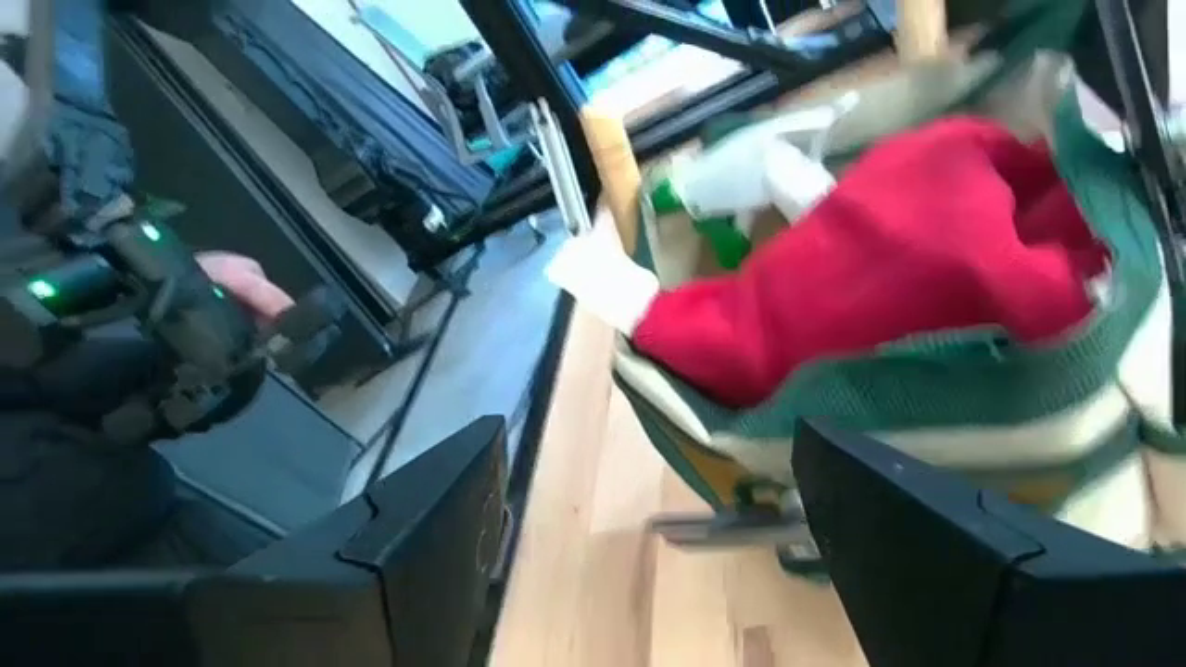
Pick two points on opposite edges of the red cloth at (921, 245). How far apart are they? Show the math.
Actual size ≈ 12.0 cm
Edges: (651, 306), (1078, 210)
Apparent size = √((1078 − 651)² + (306 − 210)²) = 438 px
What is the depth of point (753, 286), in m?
0.189
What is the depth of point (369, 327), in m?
2.926
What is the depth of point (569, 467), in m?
0.379
